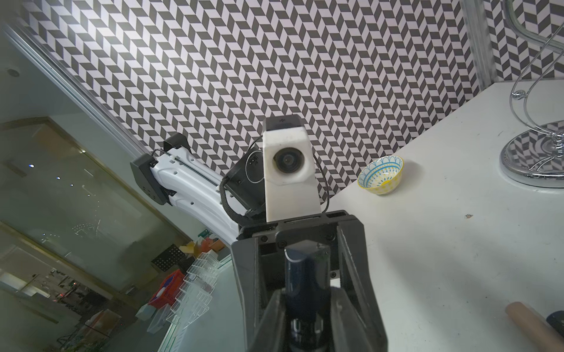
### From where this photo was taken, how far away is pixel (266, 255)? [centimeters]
14.3 cm

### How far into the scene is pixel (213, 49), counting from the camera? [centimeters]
50.4 cm

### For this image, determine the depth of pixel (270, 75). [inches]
21.4 in

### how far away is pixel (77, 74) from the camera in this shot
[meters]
0.505 m

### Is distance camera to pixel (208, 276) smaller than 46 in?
Yes

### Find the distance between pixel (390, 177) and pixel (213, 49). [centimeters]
56.7 cm

